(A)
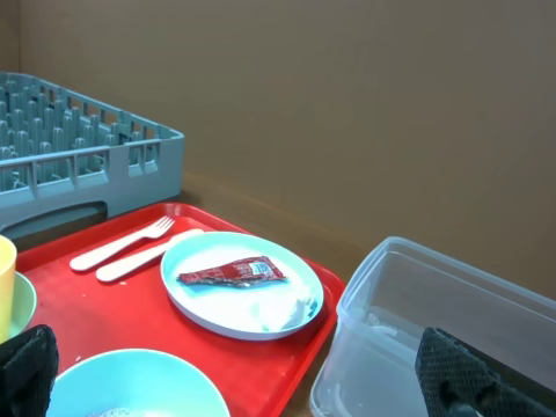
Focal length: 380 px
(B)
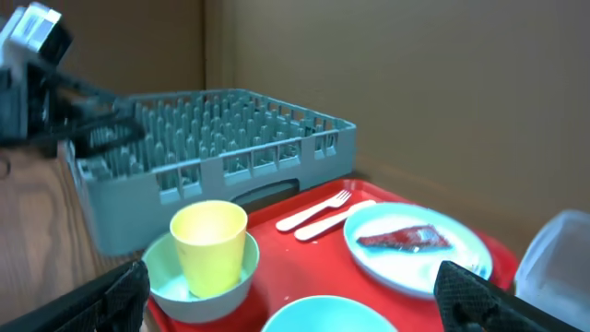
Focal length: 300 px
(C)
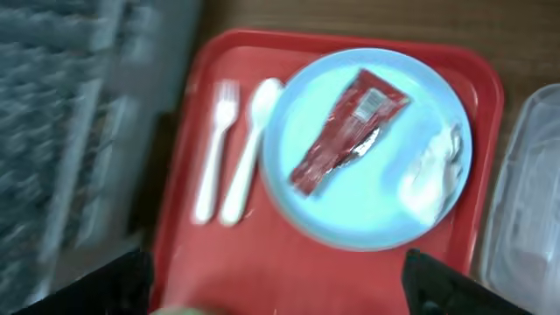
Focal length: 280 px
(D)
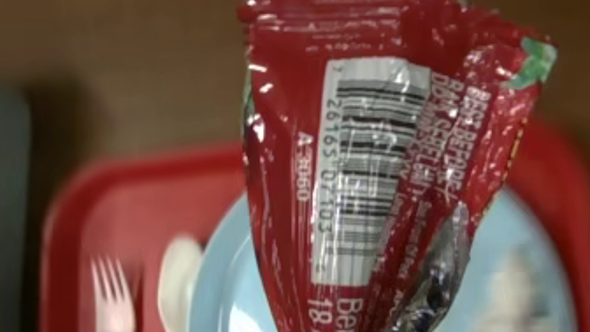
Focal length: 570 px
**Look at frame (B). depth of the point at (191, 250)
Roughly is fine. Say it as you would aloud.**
Twenty-seven centimetres.

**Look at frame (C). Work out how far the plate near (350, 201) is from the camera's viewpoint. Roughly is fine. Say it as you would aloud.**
Twenty-seven centimetres.

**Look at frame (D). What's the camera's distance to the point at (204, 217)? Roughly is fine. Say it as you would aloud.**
Thirty-two centimetres.

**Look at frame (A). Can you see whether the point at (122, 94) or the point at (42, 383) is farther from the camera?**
The point at (122, 94).

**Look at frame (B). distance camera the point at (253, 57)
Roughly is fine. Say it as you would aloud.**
Ninety-seven centimetres.

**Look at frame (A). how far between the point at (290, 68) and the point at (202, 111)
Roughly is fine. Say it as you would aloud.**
Nineteen centimetres.

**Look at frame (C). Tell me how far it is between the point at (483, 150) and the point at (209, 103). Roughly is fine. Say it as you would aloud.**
Twenty-seven centimetres.

